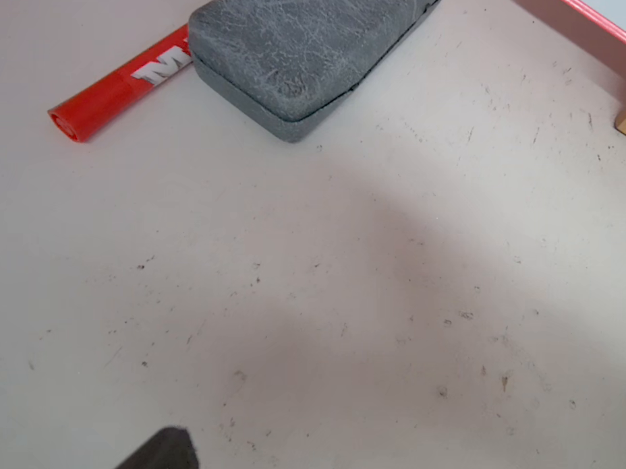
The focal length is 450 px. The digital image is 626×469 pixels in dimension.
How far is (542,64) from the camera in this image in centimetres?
30.5

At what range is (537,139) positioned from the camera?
0.28 metres

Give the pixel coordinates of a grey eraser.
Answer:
(322, 21)

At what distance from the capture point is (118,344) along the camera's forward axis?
19.9 centimetres

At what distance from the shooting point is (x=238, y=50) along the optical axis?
8.66 inches

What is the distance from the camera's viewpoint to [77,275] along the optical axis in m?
0.21

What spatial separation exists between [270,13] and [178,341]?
15.0cm

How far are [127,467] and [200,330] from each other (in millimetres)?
112

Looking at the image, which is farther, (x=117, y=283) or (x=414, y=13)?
(x=414, y=13)

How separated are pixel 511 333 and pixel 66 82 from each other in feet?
0.80

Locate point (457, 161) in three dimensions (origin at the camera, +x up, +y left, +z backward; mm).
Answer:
(42, -88, -259)

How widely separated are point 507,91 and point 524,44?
0.05m

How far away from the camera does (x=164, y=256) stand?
0.21 metres

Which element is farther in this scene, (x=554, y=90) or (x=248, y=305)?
(x=554, y=90)

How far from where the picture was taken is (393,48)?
278mm

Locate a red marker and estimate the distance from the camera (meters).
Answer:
(113, 89), 0.224 meters

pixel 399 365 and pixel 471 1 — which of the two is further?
pixel 471 1

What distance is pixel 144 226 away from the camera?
0.22 m

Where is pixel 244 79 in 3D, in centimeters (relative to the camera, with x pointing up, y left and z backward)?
(6.9, 2.9, -22.0)
